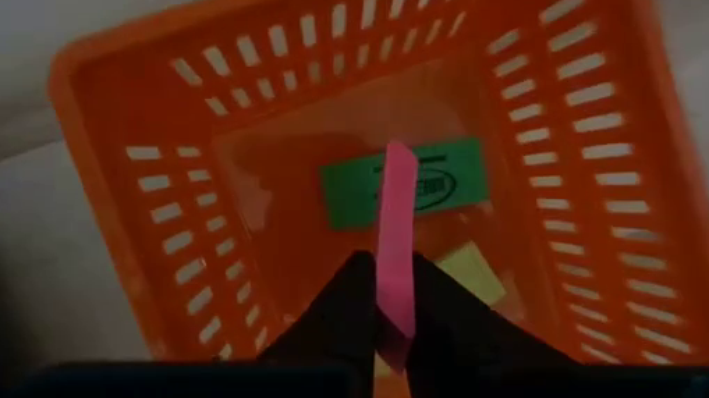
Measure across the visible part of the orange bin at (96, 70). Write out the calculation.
Physical size ≈ 11.8 cm
Edge pixels: (71, 154), (697, 154)
Apparent size = 697 - 71 = 626 px
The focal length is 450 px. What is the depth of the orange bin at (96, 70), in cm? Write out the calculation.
Distance from the camera = focal length · physical size / apparent size = 450 · 11.8 / 626 = 8.5 cm
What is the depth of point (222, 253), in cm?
12.2
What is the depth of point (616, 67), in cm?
9.5
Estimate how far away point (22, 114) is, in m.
0.134
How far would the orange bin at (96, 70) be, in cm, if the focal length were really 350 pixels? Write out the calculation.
Distance from the camera = focal length · physical size / apparent size = 350 · 11.8 / 626 = 6.6 cm
